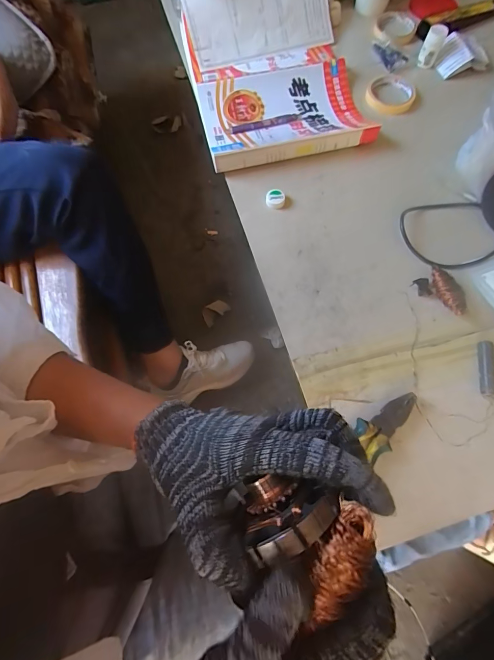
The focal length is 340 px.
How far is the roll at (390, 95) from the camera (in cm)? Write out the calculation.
Edge pixels: (365, 95), (416, 95)
Physical size ~ 10.0 cm
Apparent size = 416 - 365 = 51 px
Depth = focal length * physical size / apparent size = 340 * 10.0 / 51 = 66.7 cm
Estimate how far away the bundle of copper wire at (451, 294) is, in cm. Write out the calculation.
Edge pixels: (431, 273), (466, 310)
Physical size ~ 7.5 cm
Apparent size = sqrt((466 - 431)**2 + (310 - 273)**2) = 51 px
Depth = focal length * physical size / apparent size = 340 * 7.5 / 51 = 50.0 cm
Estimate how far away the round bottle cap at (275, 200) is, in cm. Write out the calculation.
Edge pixels: (265, 199), (286, 199)
Physical size ~ 3.5 cm
Apparent size = 286 - 265 = 21 px
Depth = focal length * physical size / apparent size = 340 * 3.5 / 21 = 56.7 cm
